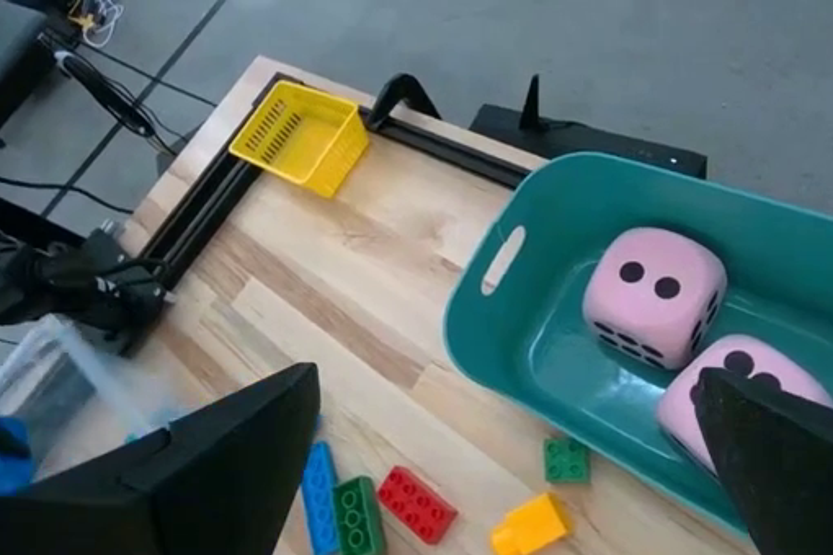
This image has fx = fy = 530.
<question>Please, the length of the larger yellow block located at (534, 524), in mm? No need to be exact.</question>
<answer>Estimated 61mm.</answer>
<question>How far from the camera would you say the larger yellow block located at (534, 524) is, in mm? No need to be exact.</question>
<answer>The camera is 386mm from the larger yellow block located at (534, 524).</answer>
